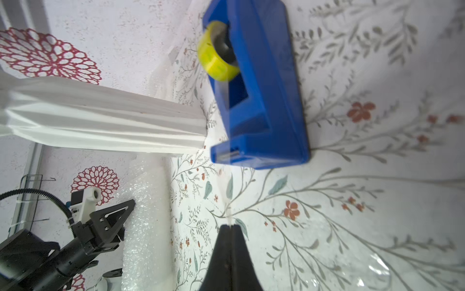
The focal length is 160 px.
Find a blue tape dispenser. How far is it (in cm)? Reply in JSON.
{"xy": [267, 101], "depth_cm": 11.7}
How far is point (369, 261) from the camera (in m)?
0.10
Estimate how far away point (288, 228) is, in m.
0.15
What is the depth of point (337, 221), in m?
0.12
